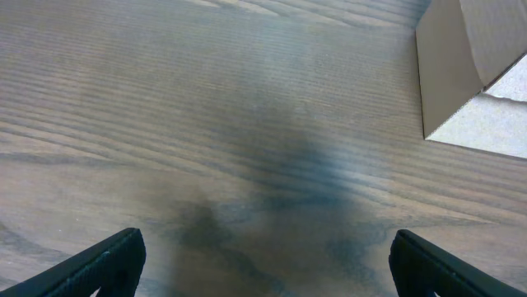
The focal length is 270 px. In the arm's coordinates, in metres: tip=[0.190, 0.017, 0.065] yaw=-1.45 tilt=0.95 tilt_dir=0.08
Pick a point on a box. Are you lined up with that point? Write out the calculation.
Box: pixel (471, 32)
Where the gripper would land if it went straight down: (258, 263)
Offset right in the picture ≈ 0.130 m
Offset up in the picture ≈ 0.128 m
Picture right, in the arm's axes = (cos(yaw), sin(yaw)) = (cos(-1.45), sin(-1.45)) = (0.121, -0.993)
Picture up, in the arm's axes = (-sin(yaw), cos(yaw)) = (0.993, 0.121)
Move = offset right × picture right + offset up × picture up = 0.130 × (0.121, -0.993) + 0.128 × (0.993, 0.121) = (0.143, -0.114) m
Target = tip + move = (0.190, 0.017) + (0.143, -0.114) = (0.333, -0.097) m
Distance to move = √(0.143² + (-0.114)²) = 0.183 m
Lined up (within 0.02 m)? 0.183 ≥ 0.02, so no
